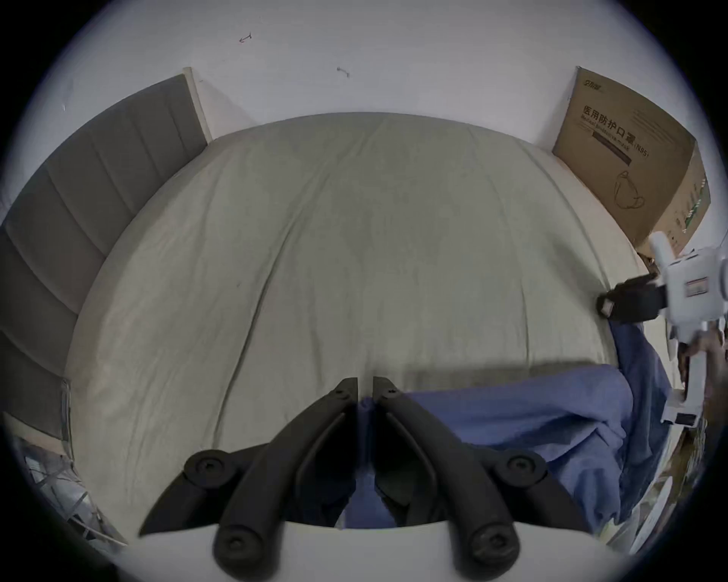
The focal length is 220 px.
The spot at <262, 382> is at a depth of fifteen centimetres.
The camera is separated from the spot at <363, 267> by twenty-one centimetres.
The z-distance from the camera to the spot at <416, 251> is twenty-two centimetres.
